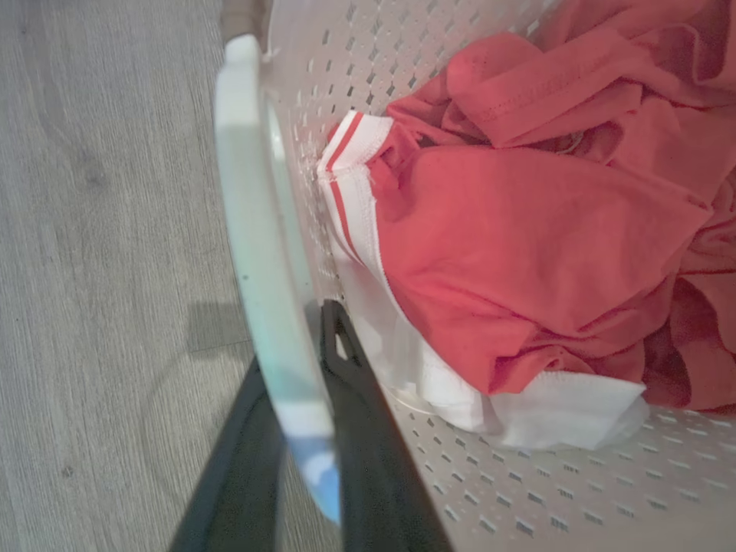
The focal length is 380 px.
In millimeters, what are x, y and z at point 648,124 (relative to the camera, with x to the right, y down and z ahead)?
(119, -65, 169)

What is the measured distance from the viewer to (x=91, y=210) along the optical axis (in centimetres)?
29.8

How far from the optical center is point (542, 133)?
6.56 inches

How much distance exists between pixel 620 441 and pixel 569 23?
0.196 m

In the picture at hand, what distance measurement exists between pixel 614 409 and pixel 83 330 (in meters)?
0.372

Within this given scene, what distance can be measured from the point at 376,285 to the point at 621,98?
0.129 meters

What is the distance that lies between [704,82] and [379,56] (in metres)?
0.130

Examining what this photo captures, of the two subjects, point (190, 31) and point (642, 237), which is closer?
point (642, 237)

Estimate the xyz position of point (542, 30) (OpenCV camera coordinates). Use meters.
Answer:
(0.084, -0.118, 0.184)

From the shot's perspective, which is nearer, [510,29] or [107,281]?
[510,29]

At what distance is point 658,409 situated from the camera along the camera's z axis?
20.0cm

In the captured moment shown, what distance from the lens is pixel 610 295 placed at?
6.76 inches

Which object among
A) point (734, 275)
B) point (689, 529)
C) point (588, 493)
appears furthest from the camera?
point (734, 275)

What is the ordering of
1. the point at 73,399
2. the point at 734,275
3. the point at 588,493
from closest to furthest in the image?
the point at 588,493 < the point at 734,275 < the point at 73,399

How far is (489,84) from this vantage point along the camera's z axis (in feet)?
0.529

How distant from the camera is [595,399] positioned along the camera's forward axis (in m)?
0.182

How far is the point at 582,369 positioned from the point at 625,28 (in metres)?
0.149

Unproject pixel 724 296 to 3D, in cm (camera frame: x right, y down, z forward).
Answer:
(16.5, 0.9, 18.8)

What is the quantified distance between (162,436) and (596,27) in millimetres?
384

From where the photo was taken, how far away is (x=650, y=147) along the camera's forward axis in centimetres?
17.2

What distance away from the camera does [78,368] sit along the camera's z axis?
294 millimetres

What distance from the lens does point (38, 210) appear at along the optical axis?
0.294m

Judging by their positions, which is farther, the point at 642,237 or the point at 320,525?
the point at 320,525
